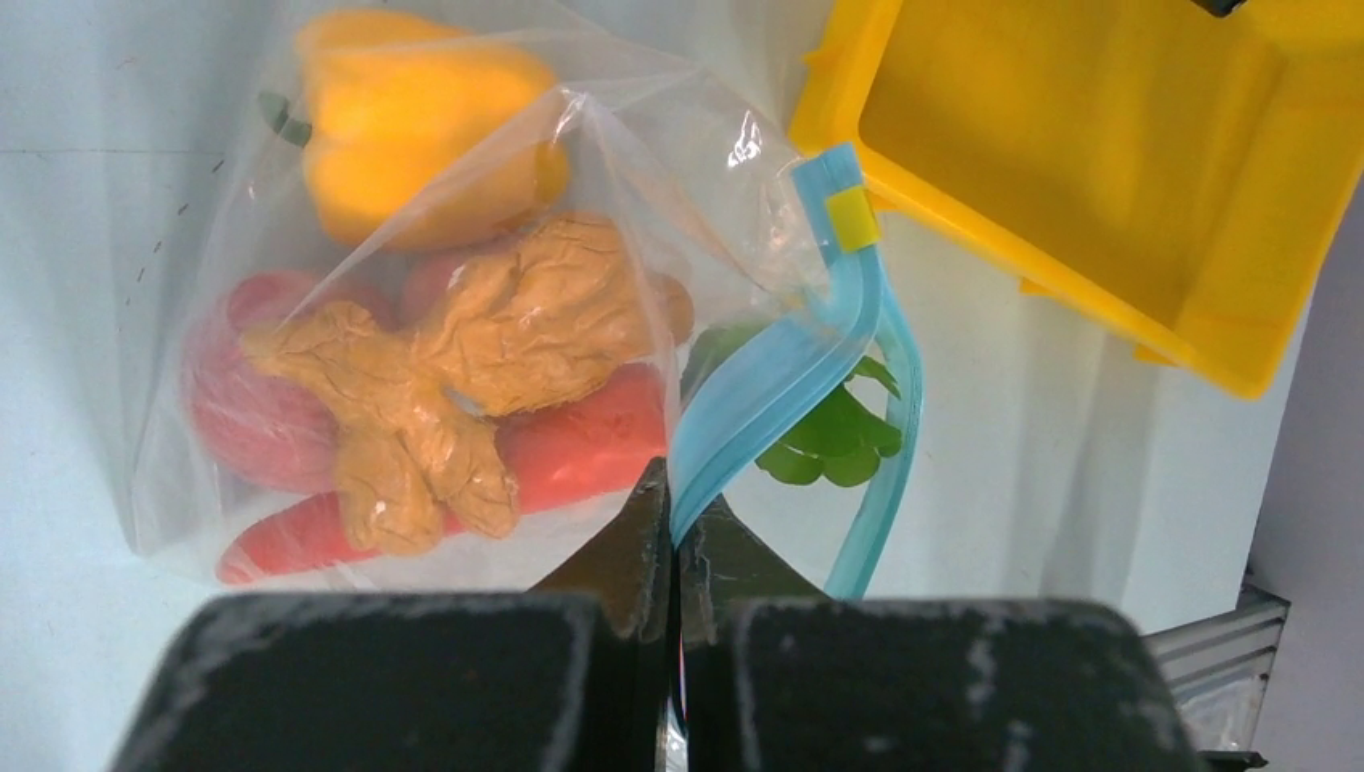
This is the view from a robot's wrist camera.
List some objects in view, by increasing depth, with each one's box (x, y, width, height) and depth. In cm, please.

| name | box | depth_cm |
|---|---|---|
| yellow bell pepper | [296, 10, 272, 241] | 21.3 |
| brown ginger root | [243, 214, 450, 341] | 21.7 |
| red round vegetable | [182, 270, 209, 224] | 21.7 |
| red carrot | [217, 363, 451, 221] | 22.7 |
| green leafy vegetable | [682, 322, 220, 165] | 23.2 |
| yellow plastic bin | [791, 0, 573, 397] | 44.7 |

